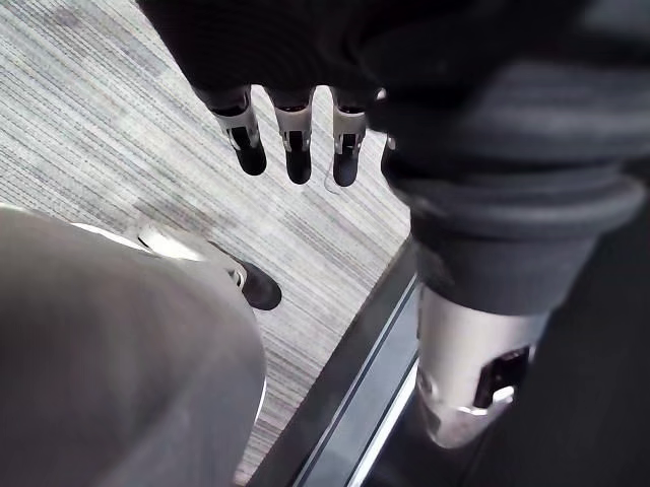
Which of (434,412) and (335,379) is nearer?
(434,412)

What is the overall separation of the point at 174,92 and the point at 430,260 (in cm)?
61.9

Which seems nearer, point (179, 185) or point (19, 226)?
point (19, 226)

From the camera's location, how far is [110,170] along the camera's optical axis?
504mm

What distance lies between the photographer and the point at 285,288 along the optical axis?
24.23 inches

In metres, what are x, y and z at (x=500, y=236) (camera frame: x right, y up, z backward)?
(0.034, 0.003, -0.062)

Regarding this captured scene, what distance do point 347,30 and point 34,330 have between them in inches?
4.62

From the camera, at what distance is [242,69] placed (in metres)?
0.083

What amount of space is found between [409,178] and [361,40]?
28 mm

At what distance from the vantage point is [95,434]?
9.6 centimetres

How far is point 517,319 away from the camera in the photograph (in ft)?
0.240

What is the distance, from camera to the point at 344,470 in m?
0.514

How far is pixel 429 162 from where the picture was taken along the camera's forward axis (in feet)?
0.204

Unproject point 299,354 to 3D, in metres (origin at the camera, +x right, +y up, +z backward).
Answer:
(-0.071, -0.207, -0.626)

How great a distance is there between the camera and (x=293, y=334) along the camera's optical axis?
62.2 centimetres

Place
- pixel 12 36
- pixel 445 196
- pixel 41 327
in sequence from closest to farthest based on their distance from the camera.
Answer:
1. pixel 445 196
2. pixel 41 327
3. pixel 12 36

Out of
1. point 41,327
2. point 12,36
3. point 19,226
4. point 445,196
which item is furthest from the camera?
point 12,36

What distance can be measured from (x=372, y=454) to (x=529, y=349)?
54.8 cm

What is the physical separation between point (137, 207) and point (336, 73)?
0.551 meters

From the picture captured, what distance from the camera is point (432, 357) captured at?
91 millimetres

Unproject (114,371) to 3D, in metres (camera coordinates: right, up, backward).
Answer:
(-0.077, -0.042, -0.109)

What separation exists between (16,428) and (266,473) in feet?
1.964

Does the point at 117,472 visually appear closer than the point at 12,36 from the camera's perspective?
Yes
